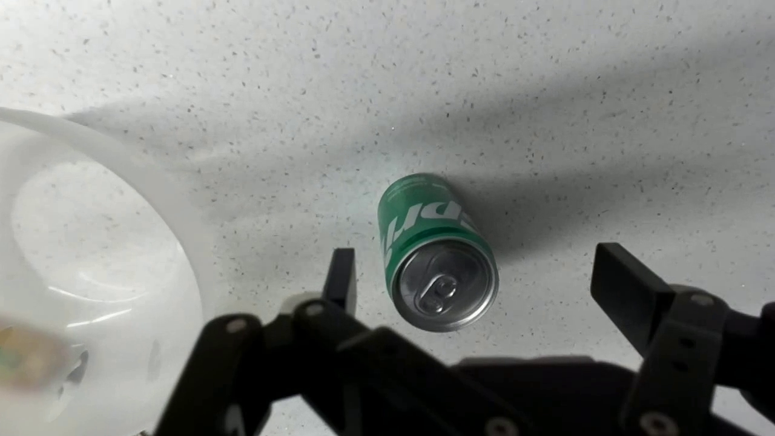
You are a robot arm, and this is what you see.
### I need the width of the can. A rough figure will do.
52 mm

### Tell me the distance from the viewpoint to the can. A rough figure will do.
213 mm

